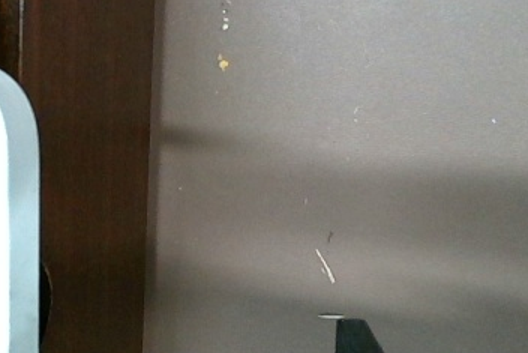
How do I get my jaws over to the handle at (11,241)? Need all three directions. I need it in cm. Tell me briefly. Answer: Estimate: 3.1cm left, 3.7cm up and 3.4cm back.
